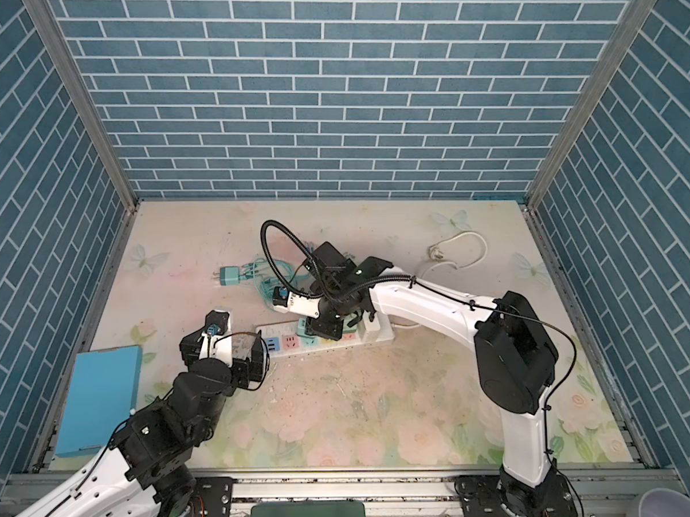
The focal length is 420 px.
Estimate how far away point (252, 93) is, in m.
1.016
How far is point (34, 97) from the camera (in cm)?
85.7
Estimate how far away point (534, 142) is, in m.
1.133
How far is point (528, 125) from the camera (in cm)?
108.3
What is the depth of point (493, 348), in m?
0.491
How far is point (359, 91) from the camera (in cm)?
101.3
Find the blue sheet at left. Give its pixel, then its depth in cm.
(102, 391), 85.0 cm
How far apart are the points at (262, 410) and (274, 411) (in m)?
0.023
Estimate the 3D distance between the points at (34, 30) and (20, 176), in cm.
30.9
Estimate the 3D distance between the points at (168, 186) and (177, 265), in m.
0.283
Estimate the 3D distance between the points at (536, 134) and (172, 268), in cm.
101.7
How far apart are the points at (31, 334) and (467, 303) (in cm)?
82.0
